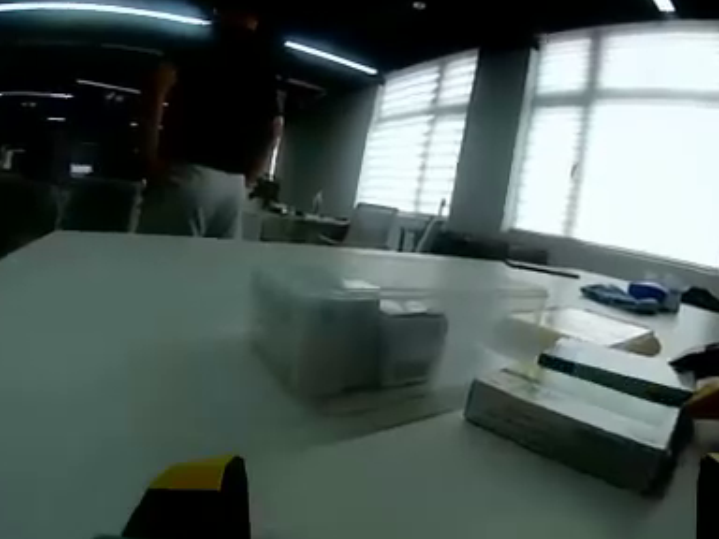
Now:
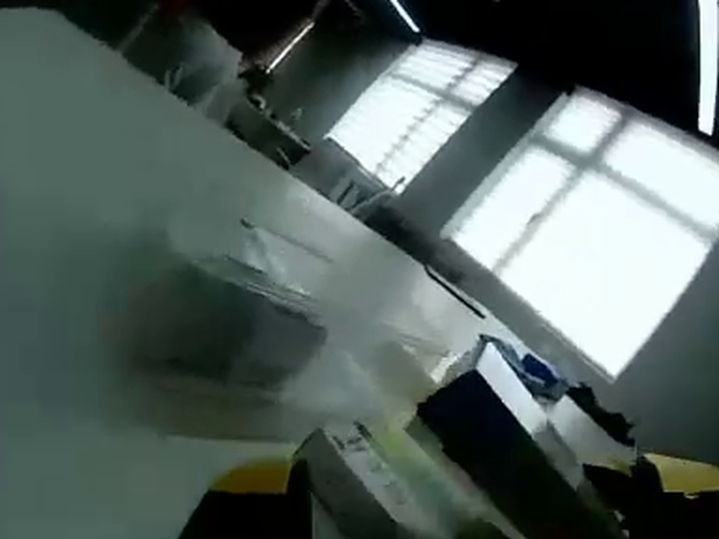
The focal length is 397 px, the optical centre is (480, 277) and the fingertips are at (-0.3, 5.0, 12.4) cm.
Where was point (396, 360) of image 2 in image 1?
[515, 328]
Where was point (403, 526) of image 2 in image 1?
[580, 420]
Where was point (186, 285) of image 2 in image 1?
[321, 322]
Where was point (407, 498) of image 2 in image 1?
[573, 401]
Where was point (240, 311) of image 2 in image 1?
[369, 327]
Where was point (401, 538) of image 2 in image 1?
[582, 428]
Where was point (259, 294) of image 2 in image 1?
[380, 307]
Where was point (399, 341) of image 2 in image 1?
[514, 312]
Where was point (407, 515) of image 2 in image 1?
[580, 411]
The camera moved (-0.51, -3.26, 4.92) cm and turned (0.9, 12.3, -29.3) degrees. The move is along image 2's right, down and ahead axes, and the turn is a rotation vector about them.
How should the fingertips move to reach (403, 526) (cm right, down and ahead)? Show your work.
Same point in image 1: (580, 420)
Lens distortion: too large to triangulate
Depth by eye ~ 14.7 cm
Right of the camera ~ -3.4 cm
Down from the camera ~ 10.9 cm
From the fingertips = (right, down, depth) - fingertips = (-3.4, 10.9, 14.7) - (-0.3, 5.0, 12.4) = (-3.1, 5.9, 2.3) cm
Between the fingers? no
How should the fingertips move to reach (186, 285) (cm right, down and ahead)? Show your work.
Same point in image 1: (321, 322)
Lens distortion: too large to triangulate
Depth by eye ~ 14.1 cm
Right of the camera ~ -13.1 cm
Down from the camera ~ 0.3 cm
From the fingertips = (right, down, depth) - fingertips = (-13.1, 0.3, 14.1) - (-0.3, 5.0, 12.4) = (-12.8, -4.7, 1.7) cm
Between the fingers? no
